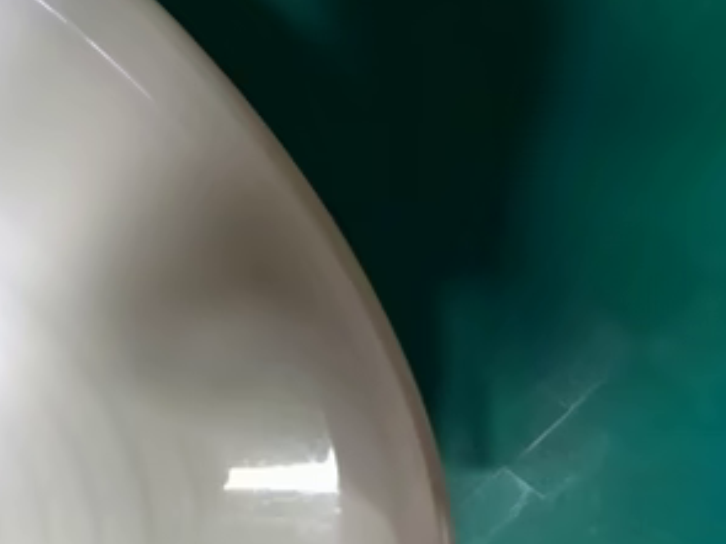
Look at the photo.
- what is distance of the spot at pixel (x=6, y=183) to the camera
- 0.093 metres.
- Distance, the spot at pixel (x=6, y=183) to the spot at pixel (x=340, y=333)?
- 0.040 metres.
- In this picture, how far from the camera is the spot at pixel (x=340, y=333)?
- 0.095 metres.
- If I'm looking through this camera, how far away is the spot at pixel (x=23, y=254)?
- 0.095 metres.
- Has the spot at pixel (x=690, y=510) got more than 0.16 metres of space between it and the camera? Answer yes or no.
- No.
